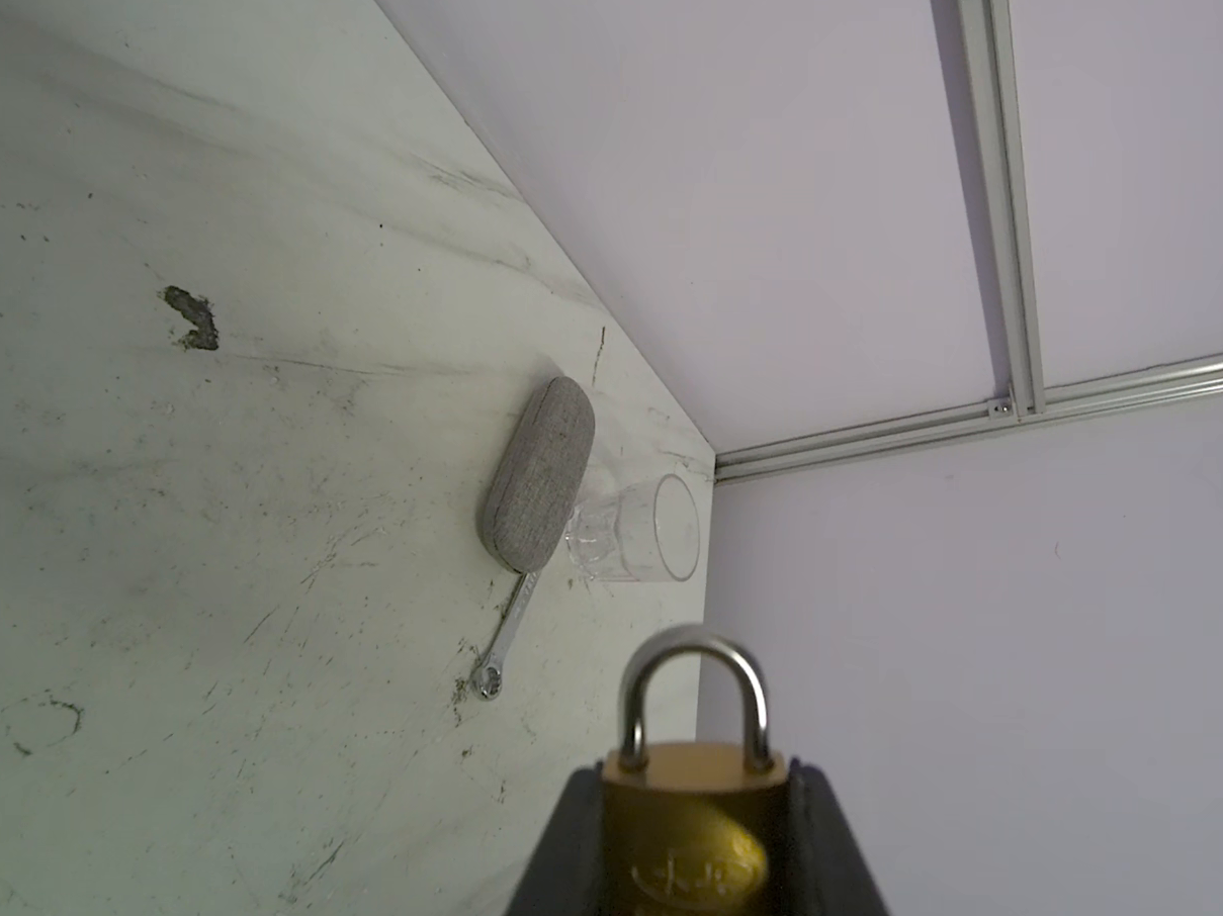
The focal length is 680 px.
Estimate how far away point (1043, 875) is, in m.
0.608
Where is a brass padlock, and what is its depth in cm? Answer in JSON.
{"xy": [693, 798], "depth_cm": 8.3}
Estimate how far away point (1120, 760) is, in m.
0.621
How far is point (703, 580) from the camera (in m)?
0.807
